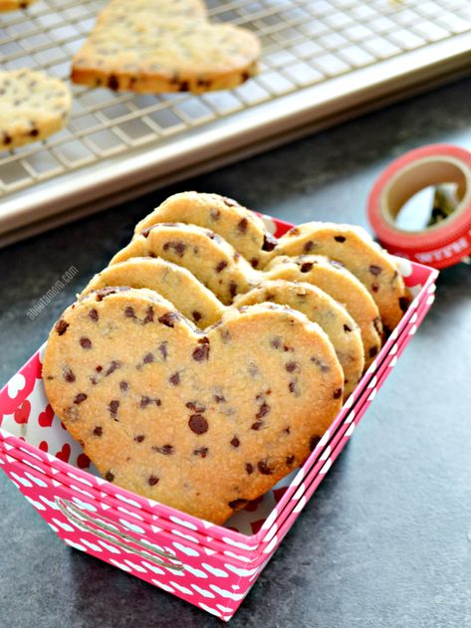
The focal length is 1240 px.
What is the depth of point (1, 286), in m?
0.45
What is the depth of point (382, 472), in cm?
38.9
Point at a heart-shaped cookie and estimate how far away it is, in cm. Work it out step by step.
Location: (192, 396)
Edge pixels: (43, 372), (333, 417)
Span in the image = √((333 − 43)² + (417 − 372)²) = 293 px
Physical span ≈ 7.9 cm
Distance from the camera = focal length × physical span / span in the image = 1240 × 7.9 / 293 = 33.4 cm
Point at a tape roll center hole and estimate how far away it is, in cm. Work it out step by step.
Location: (425, 195)
Edge pixels: (387, 219), (463, 172)
Span in the image = √((463 − 387)² + (219 − 172)²) = 89 px
Physical span ≈ 3.2 cm
Distance from the camera = focal length × physical span / span in the image = 1240 × 3.2 / 89 = 44.6 cm
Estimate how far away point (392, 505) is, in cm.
38.1
